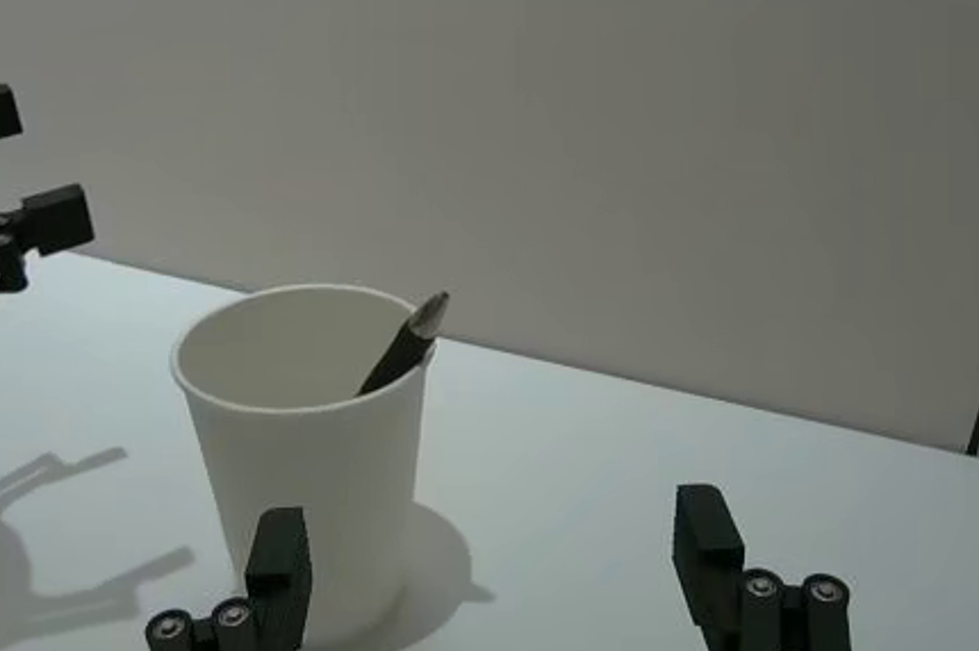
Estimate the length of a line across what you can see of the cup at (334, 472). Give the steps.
True span ≈ 12.8 cm
Opposite edges: (276, 289), (380, 617)
Apparent span = √((380 - 276)² + (617 - 289)²) = 344 px
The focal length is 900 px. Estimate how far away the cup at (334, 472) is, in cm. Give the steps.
Depth = focal length × true span / apparent span = 900 × 12.8 / 344 = 33.5 cm
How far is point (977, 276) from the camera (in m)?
0.402
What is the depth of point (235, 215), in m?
0.568
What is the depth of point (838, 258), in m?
0.425
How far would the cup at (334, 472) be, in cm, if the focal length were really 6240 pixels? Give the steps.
Depth = focal length × true span / apparent span = 6240 × 12.8 / 344 = 232.2 cm
